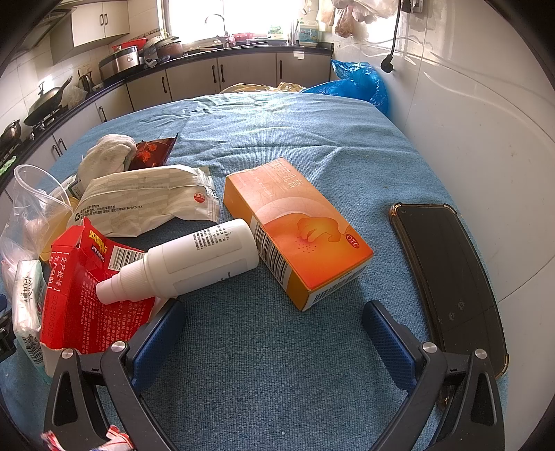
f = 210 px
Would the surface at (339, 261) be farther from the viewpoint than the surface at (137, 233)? no
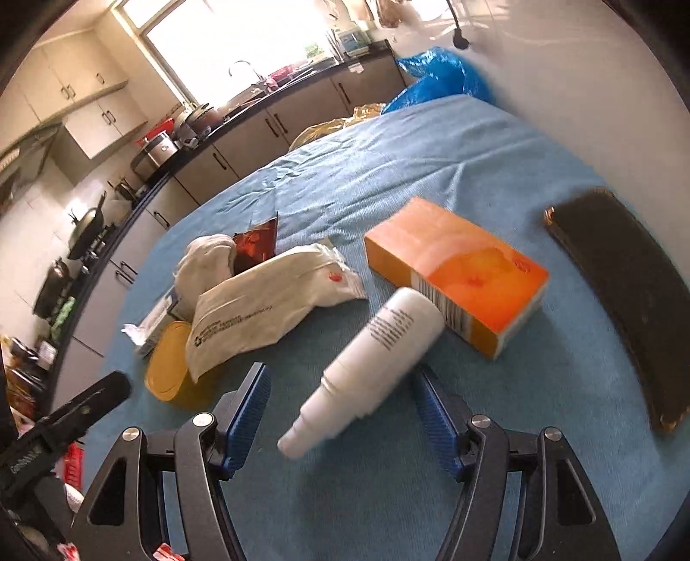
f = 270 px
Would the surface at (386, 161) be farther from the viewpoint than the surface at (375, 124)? no
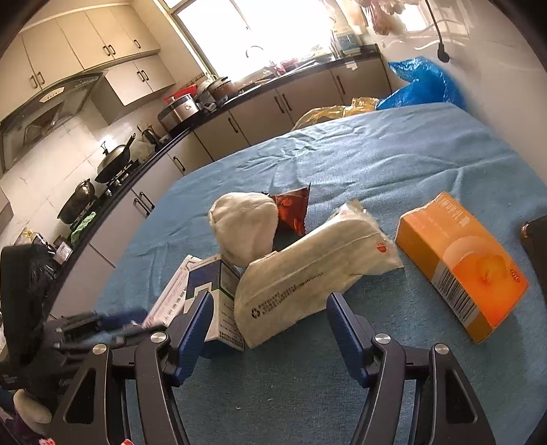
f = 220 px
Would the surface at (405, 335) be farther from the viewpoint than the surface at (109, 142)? no
